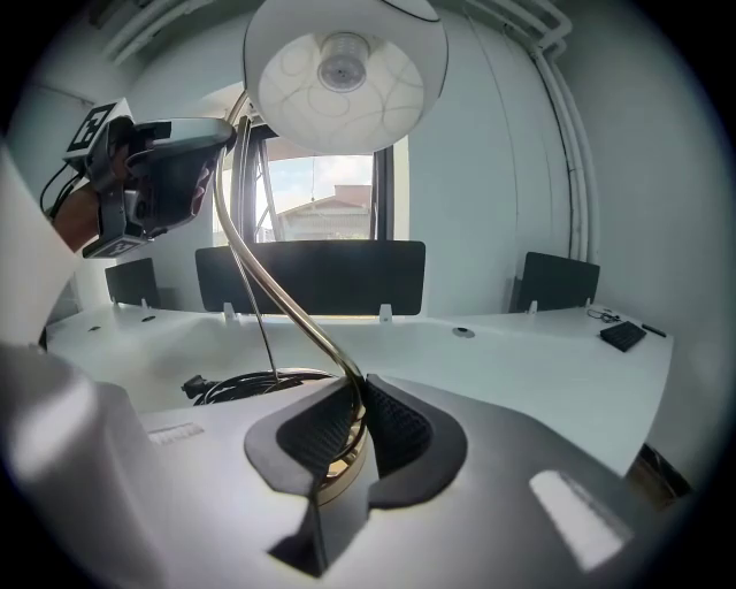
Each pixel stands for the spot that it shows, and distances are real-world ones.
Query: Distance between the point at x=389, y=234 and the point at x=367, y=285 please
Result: roughly 38.2cm
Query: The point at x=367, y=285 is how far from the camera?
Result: roughly 51.5cm
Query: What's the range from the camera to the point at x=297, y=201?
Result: roughly 79.5cm
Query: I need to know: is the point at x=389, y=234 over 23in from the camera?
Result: yes
